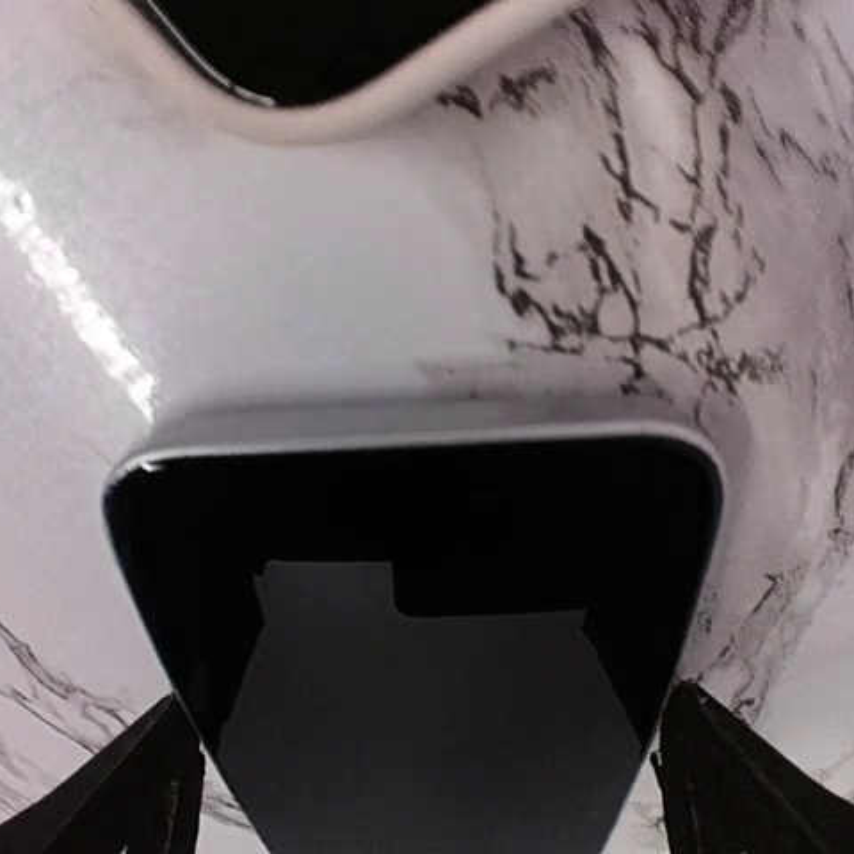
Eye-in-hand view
Q: Distance of the phone at pixel (415, 609) from the gripper fingertips?
A: 3.8 centimetres
